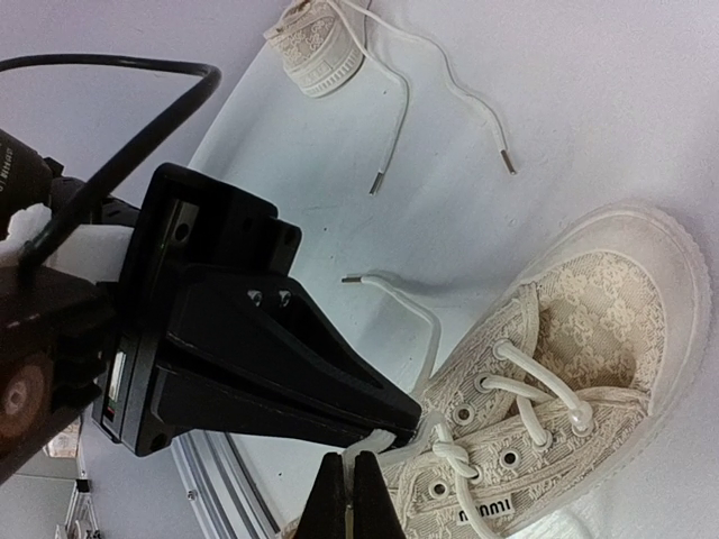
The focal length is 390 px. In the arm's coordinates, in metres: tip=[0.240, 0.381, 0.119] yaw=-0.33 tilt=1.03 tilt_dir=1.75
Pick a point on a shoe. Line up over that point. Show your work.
Shoe: pixel (557, 387)
Where the gripper would land: (452, 447)
Error right in the image ≈ 0.041 m
Error up in the image ≈ 0.018 m
Image right, in the arm's axes = (cos(yaw), sin(yaw)) = (cos(-0.33), sin(-0.33)) = (0.946, -0.324)
Image up, in the arm's axes = (-sin(yaw), cos(yaw)) = (0.324, 0.946)
Move = error right × image right + error up × image up = 0.041 × (0.946, -0.324) + 0.018 × (0.324, 0.946) = (0.045, 0.004) m
Target = tip + move = (0.240, 0.381) + (0.045, 0.004) = (0.285, 0.385) m
Length of the move = √(0.045² + 0.004²) = 0.045 m
Lined up before moving (within 0.02 m)? 0.045 ≥ 0.02, so no
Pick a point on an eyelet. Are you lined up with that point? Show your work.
Eyelet: pixel (510, 459)
Where the gripper would land: (452, 447)
Error right in the image ≈ 0.019 m
Error up in the image ≈ -0.007 m
Image right, in the arm's axes = (cos(yaw), sin(yaw)) = (cos(-0.33), sin(-0.33)) = (0.946, -0.324)
Image up, in the arm's axes = (-sin(yaw), cos(yaw)) = (0.324, 0.946)
Move = error right × image right + error up × image up = 0.019 × (0.946, -0.324) + (-0.007) × (0.324, 0.946) = (0.016, -0.013) m
Target = tip + move = (0.240, 0.381) + (0.016, -0.013) = (0.256, 0.368) m
Length of the move = √(0.016² + (-0.013)²) = 0.021 m
Lined up (within 0.02 m)? 0.021 ≥ 0.02, so no
